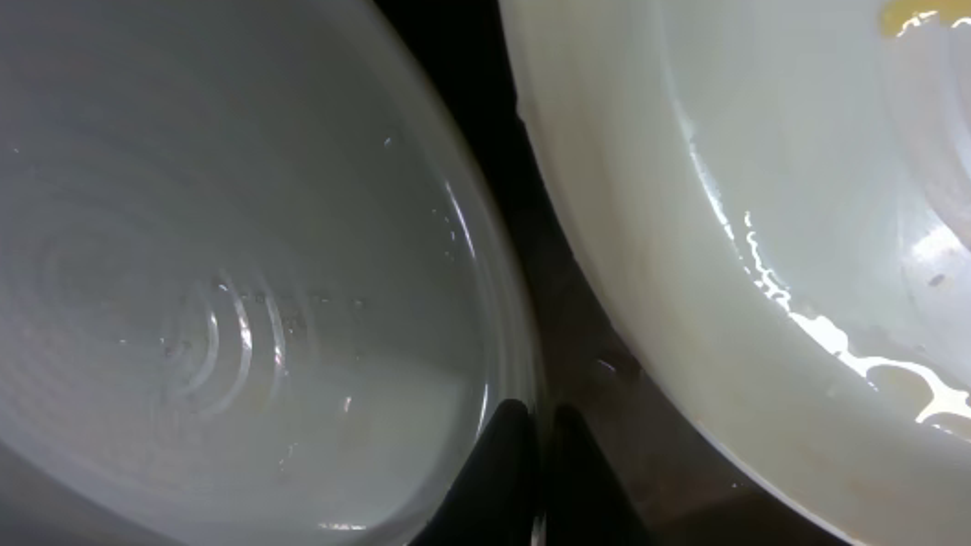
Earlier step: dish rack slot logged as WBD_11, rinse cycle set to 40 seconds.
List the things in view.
Two pale round dishes, one with yellowish liquid on it, a dark surface beneath them, and the dark gripper tips at the bottom edge.
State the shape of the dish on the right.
round with a curved rim
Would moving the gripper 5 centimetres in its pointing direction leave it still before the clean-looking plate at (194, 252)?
No
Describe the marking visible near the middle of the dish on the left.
faint concentric rings
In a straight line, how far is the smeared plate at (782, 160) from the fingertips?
Approx. 5.5 centimetres
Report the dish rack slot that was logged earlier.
The dish rack slot was logged as WBD_11.
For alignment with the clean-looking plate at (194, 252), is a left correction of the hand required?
Yes
